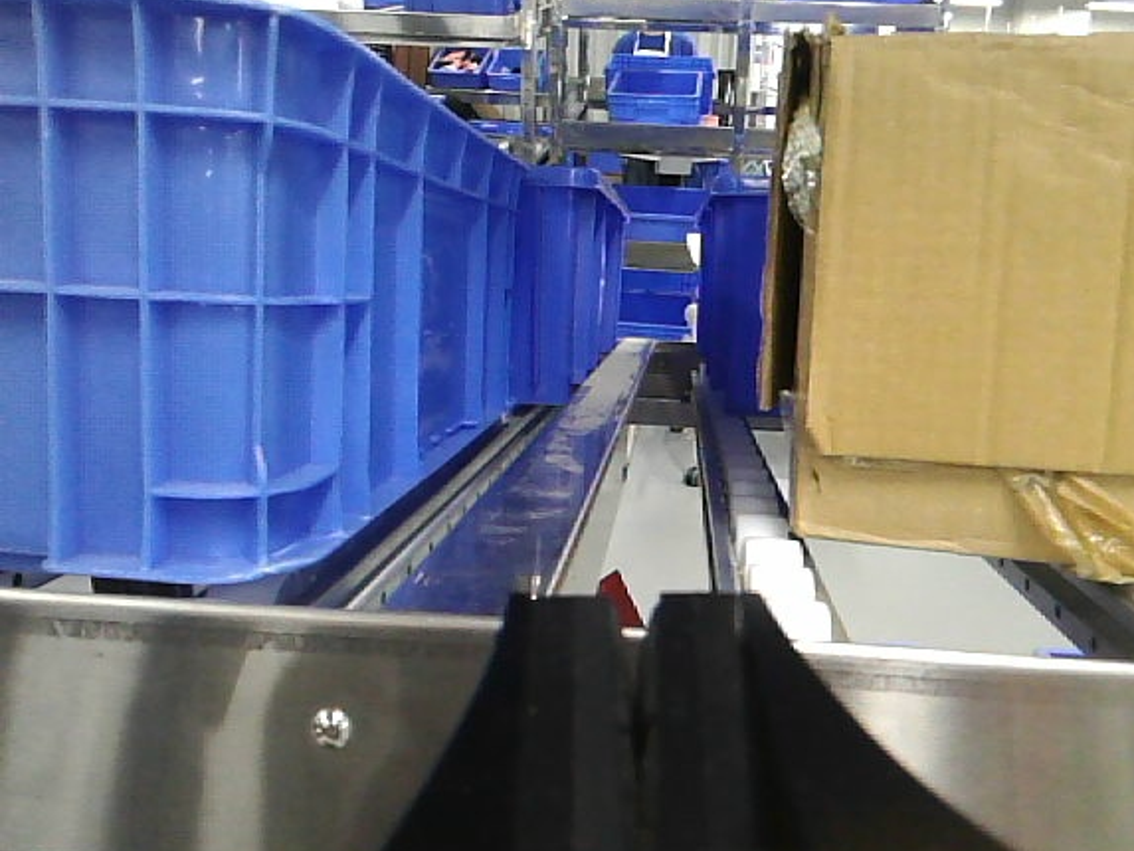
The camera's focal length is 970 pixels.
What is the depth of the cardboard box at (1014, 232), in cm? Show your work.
Real size ≈ 19.2 cm
Opposite edges: (1014, 38), (1014, 555)
Apparent size = 555 - 38 = 517 px
Distance from the camera = focal length * real size / apparent size = 970 * 19.2 / 517 = 36.0 cm
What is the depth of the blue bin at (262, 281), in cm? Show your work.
Real size ≈ 15.9 cm
Opposite edges: (262, 4), (262, 574)
Apparent size = 574 - 4 = 570 px
Distance from the camera = focal length * real size / apparent size = 970 * 15.9 / 570 = 27.1 cm
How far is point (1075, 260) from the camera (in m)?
0.36
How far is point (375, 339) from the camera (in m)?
0.36
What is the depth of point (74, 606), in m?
0.22
